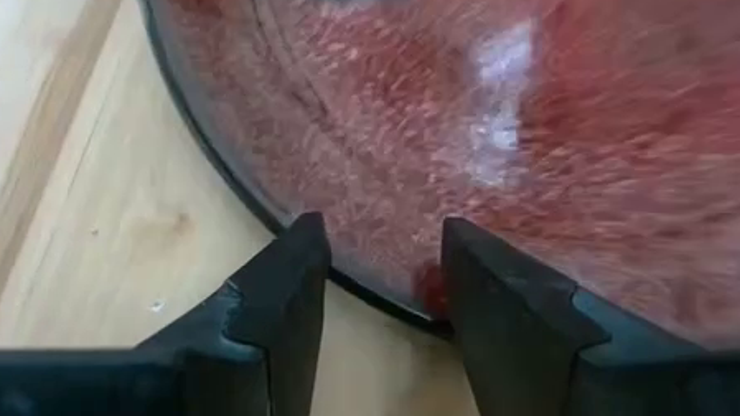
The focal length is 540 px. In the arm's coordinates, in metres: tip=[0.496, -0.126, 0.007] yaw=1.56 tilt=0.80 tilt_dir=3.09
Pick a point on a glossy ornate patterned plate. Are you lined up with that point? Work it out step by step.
Glossy ornate patterned plate: at (592, 96)
Going straight down, the gripper lands at: (383, 243)
Offset right in the image ≈ 0.049 m
Offset up in the image ≈ 0.033 m
Image right, in the arm's axes = (cos(yaw), sin(yaw)) = (cos(1.56), sin(1.56)) = (0.011, 1.000)
Image up, in the arm's axes = (-sin(yaw), cos(yaw)) = (-1.000, 0.011)
Move = offset right × image right + offset up × image up = 0.049 × (0.011, 1.000) + 0.033 × (-1.000, 0.011) = (-0.032, 0.049) m
New position = tip + move = (0.496, -0.126) + (-0.032, 0.049) = (0.464, -0.077) m
Length of the move = √((-0.032)² + 0.049²) = 0.059 m
Lined up (within 0.02 m)? 0.059 ≥ 0.02, so no
